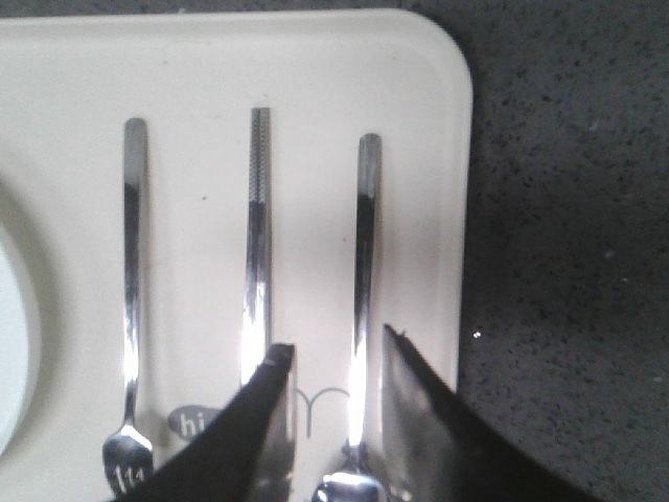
How far does the camera sit from the point at (533, 435)? Reply in plain English. -> About 21.8 centimetres from the camera.
What's the camera's distance to the point at (200, 299)? Reply in plain English. -> About 23.2 centimetres.
Is the separation between the point at (317, 180) and the camera under 50 centimetres? True or false? -> true
How far is the point at (478, 28) from me, looking through this camera? Reply in plain English. -> Depth: 21.1 centimetres.
Compute the norm of the vector from the point at (478, 28) to the point at (317, 180). Reply in plain English. -> 9.0 centimetres or so.
How far apart are the point at (200, 299) and the point at (20, 134) in real space, point to point? Reply in plain English. -> ~11.2 centimetres
Say how far the point at (502, 394) is from the point at (533, 435). Reply in plain English. -> I get 2.1 centimetres.
